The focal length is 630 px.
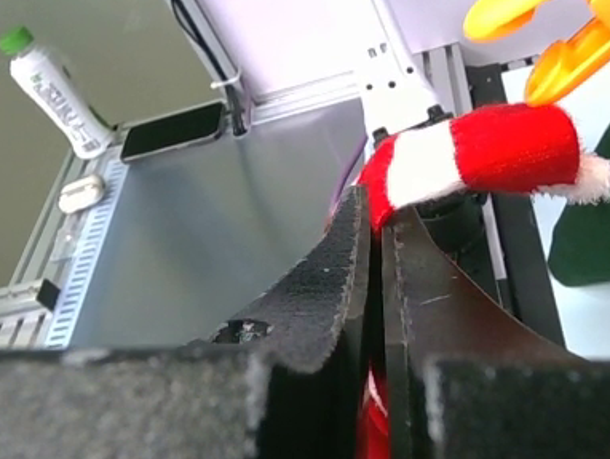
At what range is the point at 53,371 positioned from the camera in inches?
2.20

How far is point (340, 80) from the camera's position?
724mm

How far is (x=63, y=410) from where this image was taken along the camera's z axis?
0.055 m

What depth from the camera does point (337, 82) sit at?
72.5cm

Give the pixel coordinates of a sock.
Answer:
(481, 155)
